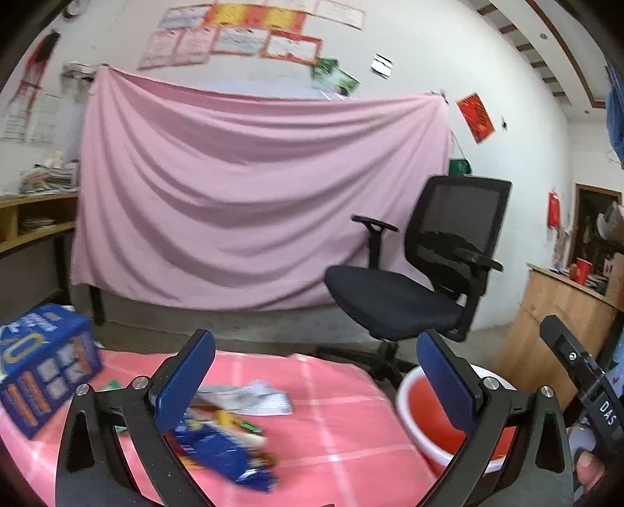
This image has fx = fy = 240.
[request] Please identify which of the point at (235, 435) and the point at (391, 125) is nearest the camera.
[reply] point at (235, 435)
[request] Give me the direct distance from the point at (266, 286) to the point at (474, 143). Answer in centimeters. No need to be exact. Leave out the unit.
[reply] 158
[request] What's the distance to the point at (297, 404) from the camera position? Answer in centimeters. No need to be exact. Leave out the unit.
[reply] 27
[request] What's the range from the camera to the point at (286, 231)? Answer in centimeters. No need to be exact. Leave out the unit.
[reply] 101
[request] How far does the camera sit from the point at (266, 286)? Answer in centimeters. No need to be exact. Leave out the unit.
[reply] 103
